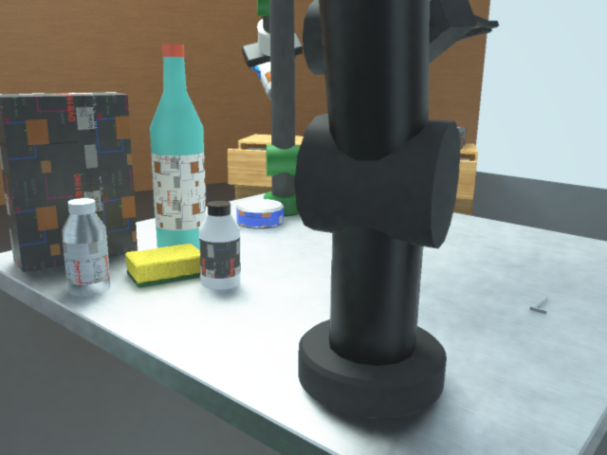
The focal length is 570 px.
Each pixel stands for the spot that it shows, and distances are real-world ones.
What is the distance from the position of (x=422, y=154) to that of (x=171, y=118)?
1.580 feet

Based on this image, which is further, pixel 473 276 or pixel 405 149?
pixel 473 276

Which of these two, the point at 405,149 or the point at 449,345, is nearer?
the point at 405,149

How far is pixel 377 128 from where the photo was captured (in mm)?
414

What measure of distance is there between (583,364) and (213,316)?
0.39 meters

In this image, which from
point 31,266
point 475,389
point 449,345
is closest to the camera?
point 475,389

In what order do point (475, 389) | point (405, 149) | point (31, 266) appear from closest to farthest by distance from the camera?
point (405, 149)
point (475, 389)
point (31, 266)

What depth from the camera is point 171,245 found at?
847 mm

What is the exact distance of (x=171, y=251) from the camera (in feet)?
2.54

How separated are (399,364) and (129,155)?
526 mm

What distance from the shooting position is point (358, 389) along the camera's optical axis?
0.46 meters

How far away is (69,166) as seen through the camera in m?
0.78

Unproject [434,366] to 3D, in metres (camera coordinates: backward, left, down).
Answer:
(-0.482, -0.111, 0.117)

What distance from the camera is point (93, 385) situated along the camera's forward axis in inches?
69.79

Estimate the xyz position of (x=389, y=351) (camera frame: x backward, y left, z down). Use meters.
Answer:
(-0.480, -0.072, 0.104)

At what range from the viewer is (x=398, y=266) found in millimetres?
460

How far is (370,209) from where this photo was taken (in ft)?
1.43

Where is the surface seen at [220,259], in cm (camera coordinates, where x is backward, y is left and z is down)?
(-71.7, 10.4, 4.0)

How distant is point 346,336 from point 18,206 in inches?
19.89

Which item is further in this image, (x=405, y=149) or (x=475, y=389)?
(x=475, y=389)

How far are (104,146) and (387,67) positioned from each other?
0.53 metres

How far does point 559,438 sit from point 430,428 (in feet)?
0.33

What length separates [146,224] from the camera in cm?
101.5
